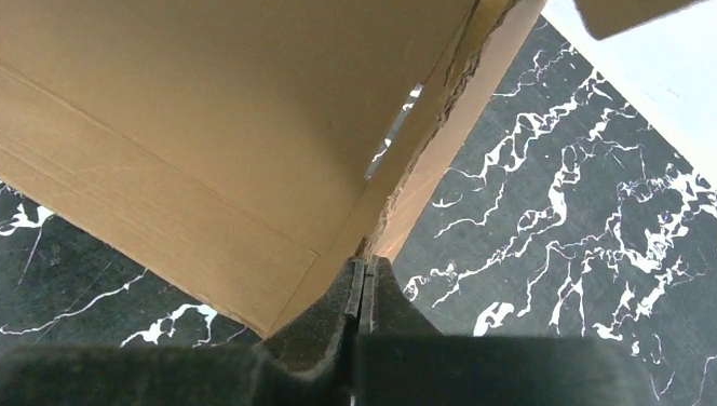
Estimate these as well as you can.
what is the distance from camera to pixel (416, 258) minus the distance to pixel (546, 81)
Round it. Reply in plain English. Around -13cm, I think.
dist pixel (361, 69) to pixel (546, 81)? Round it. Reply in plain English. roughly 30cm
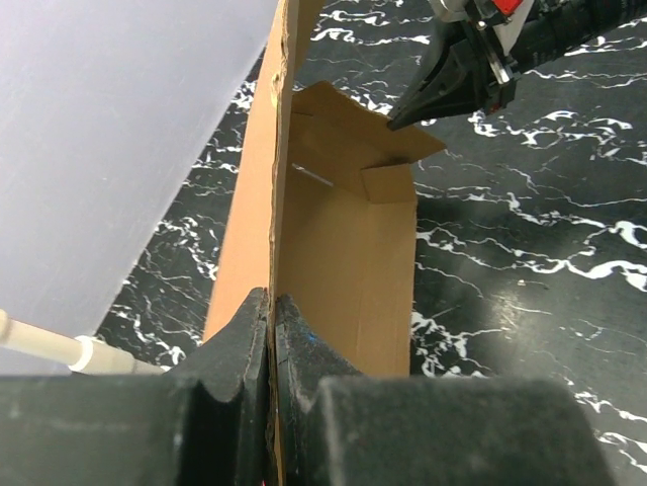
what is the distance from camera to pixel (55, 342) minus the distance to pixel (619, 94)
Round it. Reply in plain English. Around -11cm, I think.
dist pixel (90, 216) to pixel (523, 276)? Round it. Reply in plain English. roughly 58cm
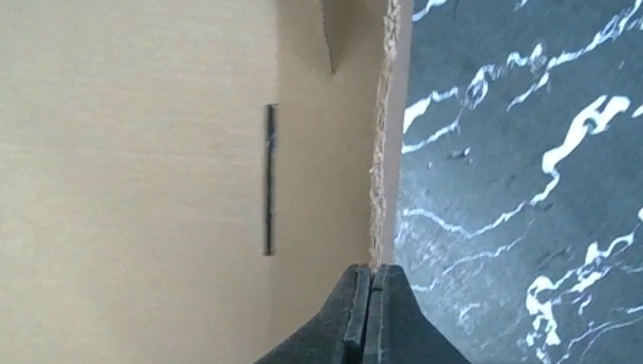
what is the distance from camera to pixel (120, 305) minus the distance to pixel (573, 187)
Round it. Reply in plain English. Around -4cm, I think.
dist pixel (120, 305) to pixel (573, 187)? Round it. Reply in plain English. roughly 20cm
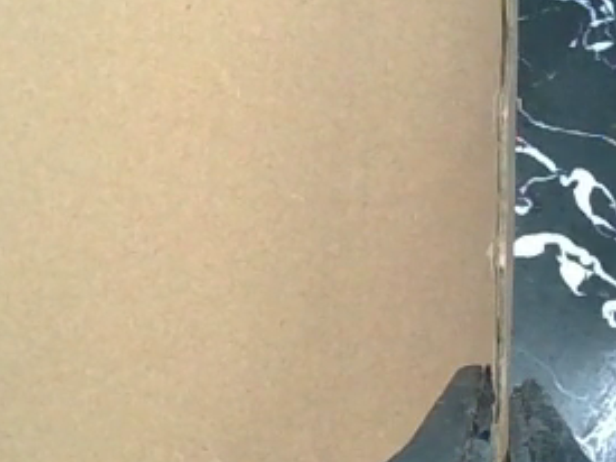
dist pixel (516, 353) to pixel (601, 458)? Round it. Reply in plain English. roughly 7cm
